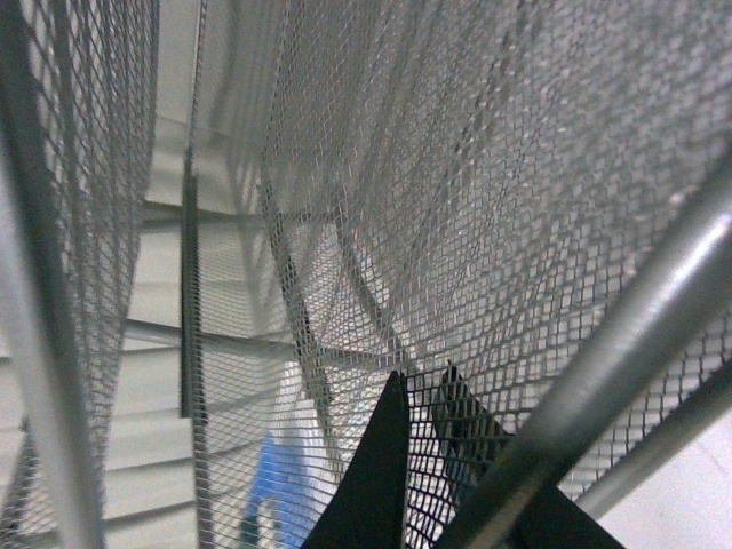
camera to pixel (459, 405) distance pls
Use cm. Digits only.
8.5
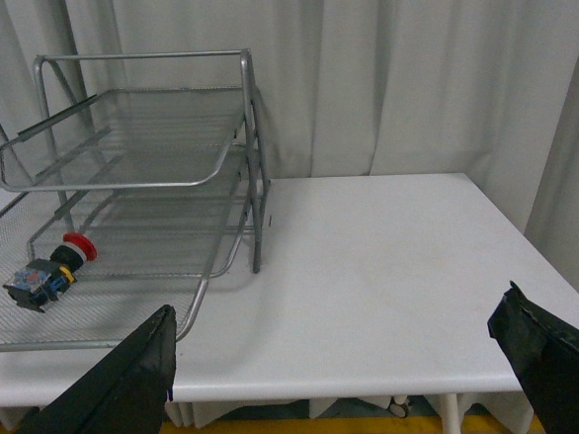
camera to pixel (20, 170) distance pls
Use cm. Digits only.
42.7
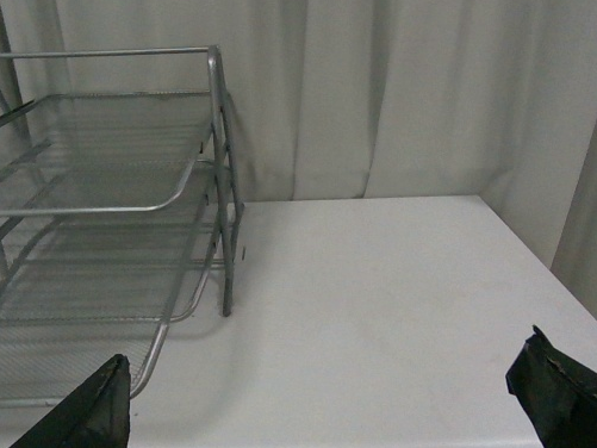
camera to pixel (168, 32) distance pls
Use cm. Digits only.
62.3
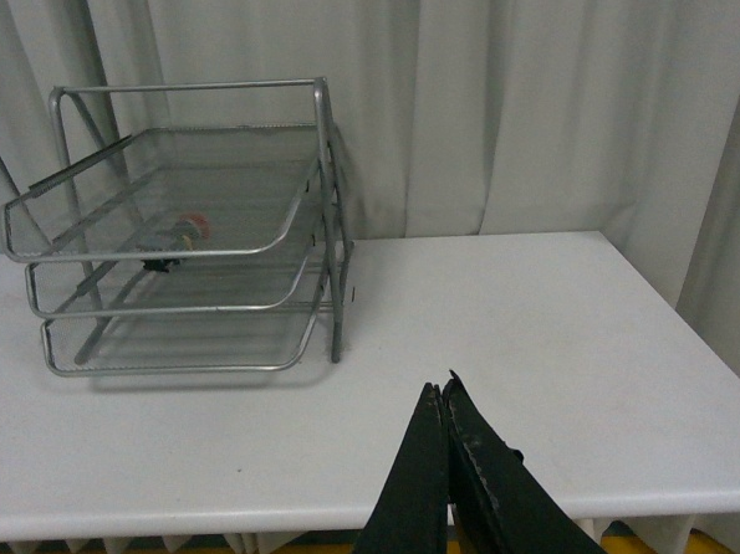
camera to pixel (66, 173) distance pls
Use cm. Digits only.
49.9
